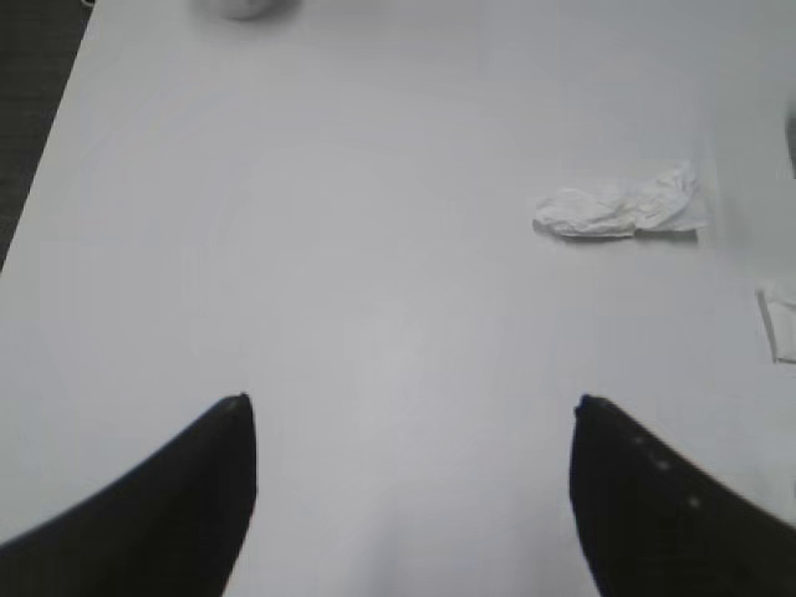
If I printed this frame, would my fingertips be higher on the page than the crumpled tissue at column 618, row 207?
No.

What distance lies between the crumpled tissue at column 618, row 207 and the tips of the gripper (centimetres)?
30.1 centimetres.

